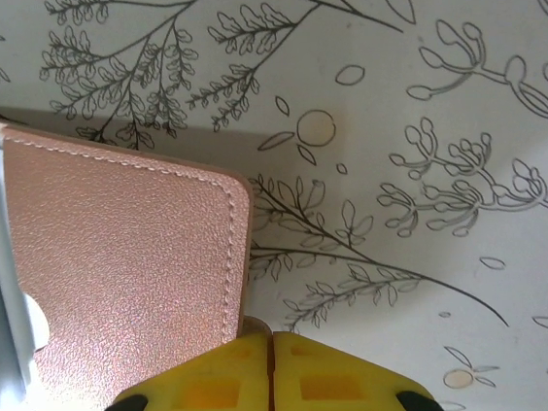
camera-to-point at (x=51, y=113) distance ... 9.2 centimetres
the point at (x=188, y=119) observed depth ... 9.1 centimetres
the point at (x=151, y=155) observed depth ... 7.8 centimetres
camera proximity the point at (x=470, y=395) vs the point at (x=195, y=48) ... The point at (x=195, y=48)
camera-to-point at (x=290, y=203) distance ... 9.8 centimetres
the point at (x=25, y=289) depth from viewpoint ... 9.5 centimetres
